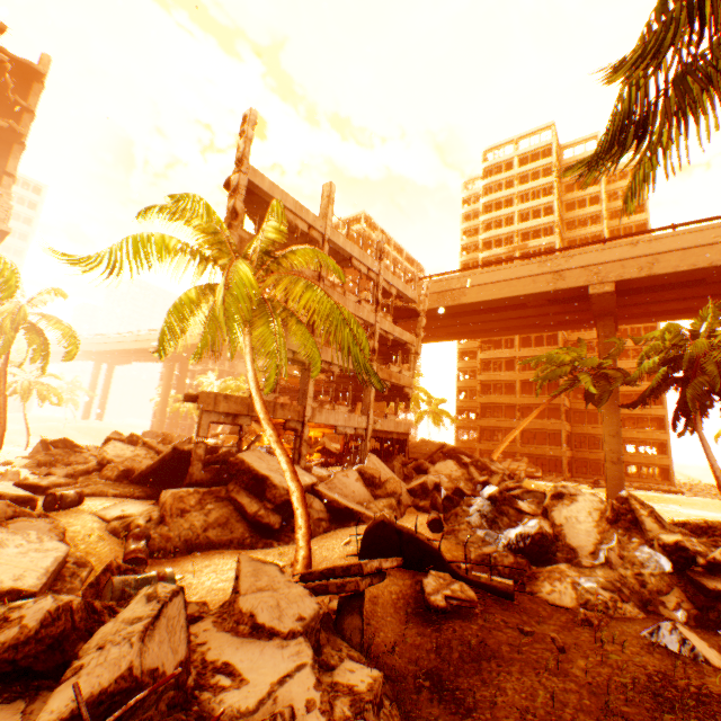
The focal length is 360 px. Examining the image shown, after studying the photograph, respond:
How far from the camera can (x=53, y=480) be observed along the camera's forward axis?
12.4 m

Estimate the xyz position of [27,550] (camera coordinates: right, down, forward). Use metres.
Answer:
(-6.20, 3.54, 6.72)

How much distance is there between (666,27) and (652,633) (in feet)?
31.4

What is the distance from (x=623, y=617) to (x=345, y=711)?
671cm

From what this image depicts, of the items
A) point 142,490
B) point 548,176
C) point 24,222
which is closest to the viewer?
point 142,490

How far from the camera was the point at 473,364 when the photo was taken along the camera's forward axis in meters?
54.8

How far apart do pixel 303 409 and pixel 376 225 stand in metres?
59.3

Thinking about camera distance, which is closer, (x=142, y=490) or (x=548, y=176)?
(x=142, y=490)

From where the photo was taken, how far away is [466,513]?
518 inches

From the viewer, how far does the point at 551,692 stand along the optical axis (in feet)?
17.6

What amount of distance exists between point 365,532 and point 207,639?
4703 mm

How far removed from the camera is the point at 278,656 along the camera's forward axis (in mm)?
4578

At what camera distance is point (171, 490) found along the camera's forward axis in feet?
34.8

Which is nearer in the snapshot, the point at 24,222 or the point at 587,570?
the point at 587,570

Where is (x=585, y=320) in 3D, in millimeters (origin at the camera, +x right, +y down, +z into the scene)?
(22502, -4004, 36094)

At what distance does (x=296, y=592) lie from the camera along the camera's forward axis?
5578 millimetres

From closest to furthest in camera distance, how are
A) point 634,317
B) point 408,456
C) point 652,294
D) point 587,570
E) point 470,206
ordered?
1. point 587,570
2. point 408,456
3. point 652,294
4. point 634,317
5. point 470,206

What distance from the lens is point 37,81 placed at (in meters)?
30.9

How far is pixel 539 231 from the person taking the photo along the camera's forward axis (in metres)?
50.2

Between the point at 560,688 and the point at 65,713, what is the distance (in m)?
6.33

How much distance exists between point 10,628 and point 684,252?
113 feet

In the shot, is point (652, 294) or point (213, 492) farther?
point (652, 294)

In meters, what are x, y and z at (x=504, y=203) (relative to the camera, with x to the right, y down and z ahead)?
(20.82, -22.78, 52.25)
